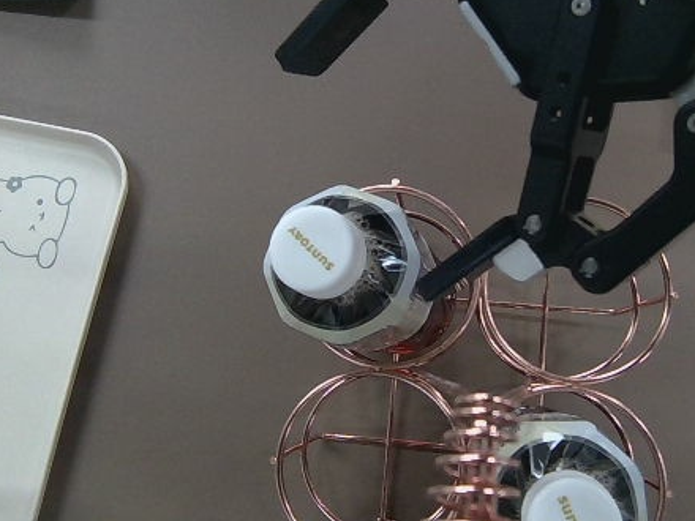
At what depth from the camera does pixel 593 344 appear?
17.91 inches

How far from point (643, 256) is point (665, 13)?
0.189 ft

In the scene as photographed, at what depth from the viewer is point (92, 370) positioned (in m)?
0.465

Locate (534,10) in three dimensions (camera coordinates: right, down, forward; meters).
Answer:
(0.047, -0.063, 0.182)

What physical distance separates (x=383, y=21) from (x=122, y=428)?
31.3cm

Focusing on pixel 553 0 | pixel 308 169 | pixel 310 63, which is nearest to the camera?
pixel 553 0

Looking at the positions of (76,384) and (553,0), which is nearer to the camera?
(553,0)

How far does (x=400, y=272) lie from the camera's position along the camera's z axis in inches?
10.75

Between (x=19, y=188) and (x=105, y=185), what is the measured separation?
0.179 ft

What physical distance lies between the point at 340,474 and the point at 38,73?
32.9cm

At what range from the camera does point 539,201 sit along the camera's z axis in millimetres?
191

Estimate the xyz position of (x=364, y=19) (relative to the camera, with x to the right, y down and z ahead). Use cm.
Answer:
(0.5, -7.2, 21.9)

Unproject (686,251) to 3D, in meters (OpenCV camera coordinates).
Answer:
(0.219, -0.006, 0.462)

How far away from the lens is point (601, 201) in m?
0.467

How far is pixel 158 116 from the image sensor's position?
49.3 cm

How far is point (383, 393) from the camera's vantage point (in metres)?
0.455

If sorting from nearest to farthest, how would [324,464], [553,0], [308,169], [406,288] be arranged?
[553,0]
[406,288]
[324,464]
[308,169]

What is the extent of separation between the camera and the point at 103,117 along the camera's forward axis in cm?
49.4

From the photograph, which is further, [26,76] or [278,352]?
[26,76]

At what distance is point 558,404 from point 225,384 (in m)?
0.206

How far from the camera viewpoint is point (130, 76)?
499 millimetres

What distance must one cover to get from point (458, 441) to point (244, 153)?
25.8 cm

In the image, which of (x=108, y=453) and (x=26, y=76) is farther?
(x=26, y=76)
